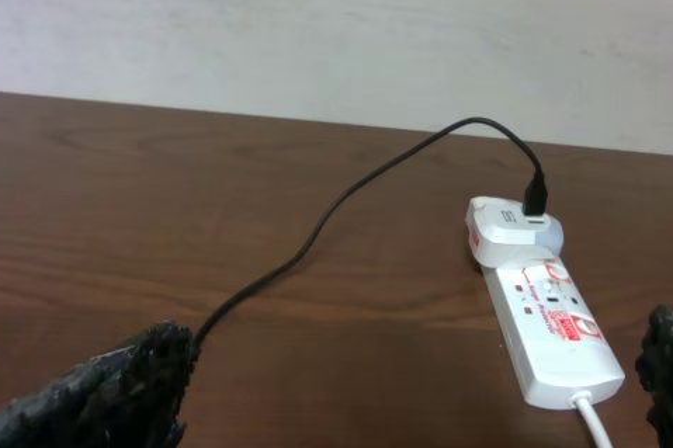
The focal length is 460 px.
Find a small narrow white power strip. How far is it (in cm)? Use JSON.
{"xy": [568, 370], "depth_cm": 27.1}
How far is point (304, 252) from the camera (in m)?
0.371
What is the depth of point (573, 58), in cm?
59.8
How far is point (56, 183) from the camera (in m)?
0.422
